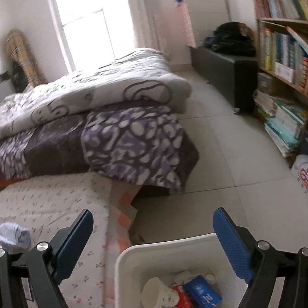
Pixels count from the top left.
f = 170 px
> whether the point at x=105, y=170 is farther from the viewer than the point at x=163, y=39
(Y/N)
N
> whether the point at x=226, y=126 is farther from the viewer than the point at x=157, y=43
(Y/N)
N
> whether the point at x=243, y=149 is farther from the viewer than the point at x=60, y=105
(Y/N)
Y
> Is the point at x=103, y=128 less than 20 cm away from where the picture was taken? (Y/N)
N
